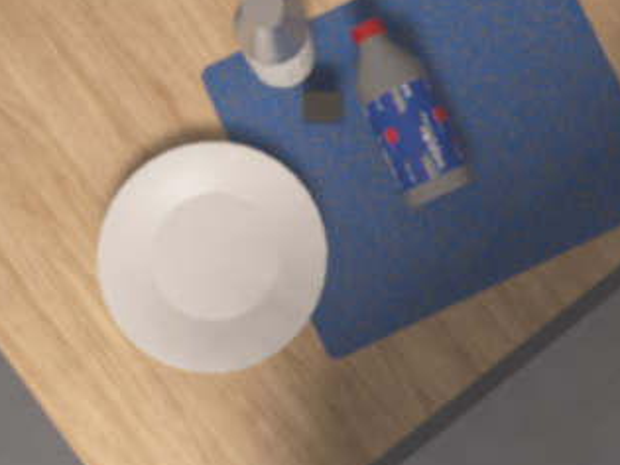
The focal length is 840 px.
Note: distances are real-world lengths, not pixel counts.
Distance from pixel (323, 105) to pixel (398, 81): 7 centimetres
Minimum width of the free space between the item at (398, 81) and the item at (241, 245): 7 centimetres
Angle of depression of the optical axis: 87°
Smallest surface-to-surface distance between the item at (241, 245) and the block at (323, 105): 4 centimetres
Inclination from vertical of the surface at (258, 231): 90°
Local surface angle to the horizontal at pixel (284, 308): 23°
